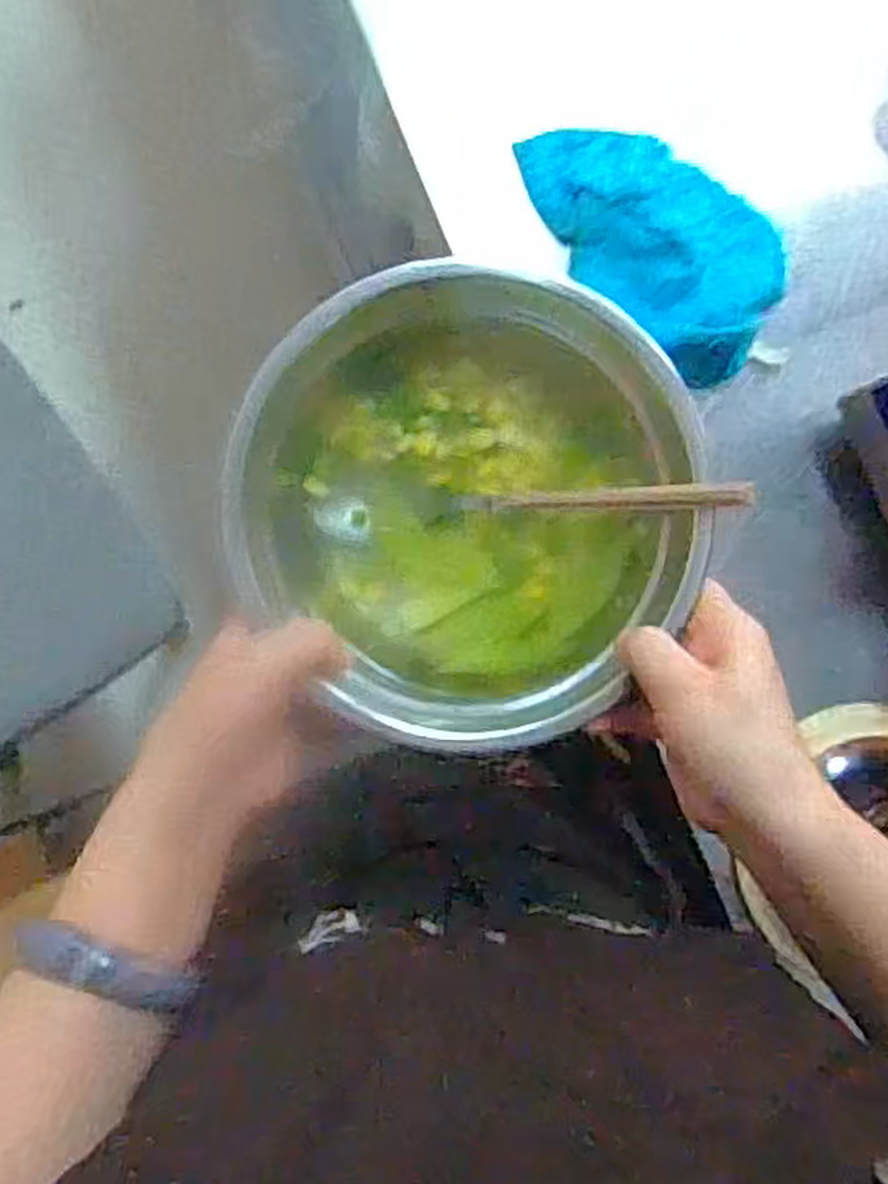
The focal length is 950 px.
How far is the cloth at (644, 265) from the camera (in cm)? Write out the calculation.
Opposite edges: (524, 140), (758, 359)
Physical size: about 18.3 cm
Size in pixels = sqrt((758 - 524)^2 + (359 - 140)^2) = 320 px
Distance = focal length * physical size / size in pixels = 950 * 18.3 / 320 = 54.3 cm
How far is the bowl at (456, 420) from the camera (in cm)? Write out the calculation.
Opposite edges: (465, 263), (465, 754)
Physical size: about 22.8 cm
Size in pixels = 754 - 263 = 491 px
Distance = focal length * physical size / size in pixels = 950 * 22.8 / 491 = 44.1 cm
